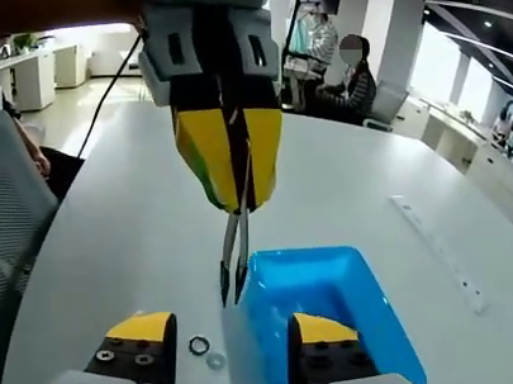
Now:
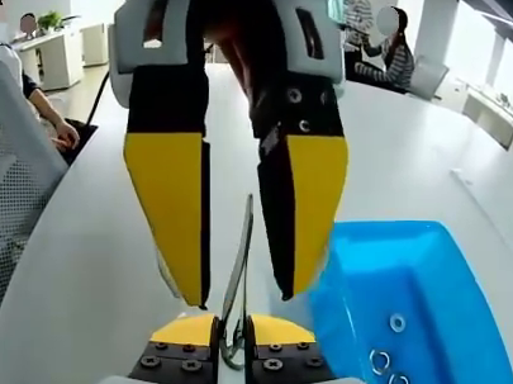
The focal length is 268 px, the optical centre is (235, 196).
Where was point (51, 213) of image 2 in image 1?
[47, 242]
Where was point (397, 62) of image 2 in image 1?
[359, 89]
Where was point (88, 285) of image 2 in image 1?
[83, 298]
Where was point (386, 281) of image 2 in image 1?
[312, 293]
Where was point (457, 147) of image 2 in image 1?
[401, 174]
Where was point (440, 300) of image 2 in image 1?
[357, 307]
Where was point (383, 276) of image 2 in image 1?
[309, 289]
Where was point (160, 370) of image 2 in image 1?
on the gripper
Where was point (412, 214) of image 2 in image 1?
[343, 239]
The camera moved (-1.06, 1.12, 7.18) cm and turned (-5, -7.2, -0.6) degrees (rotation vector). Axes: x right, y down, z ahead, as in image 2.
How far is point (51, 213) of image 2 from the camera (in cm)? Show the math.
In image 1: (47, 242)
Lens distortion: too large to triangulate
Depth by eye ≈ 21.0 cm
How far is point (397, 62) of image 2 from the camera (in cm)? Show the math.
In image 1: (359, 89)
Lens distortion: too large to triangulate
Depth by eye ≈ 151.4 cm
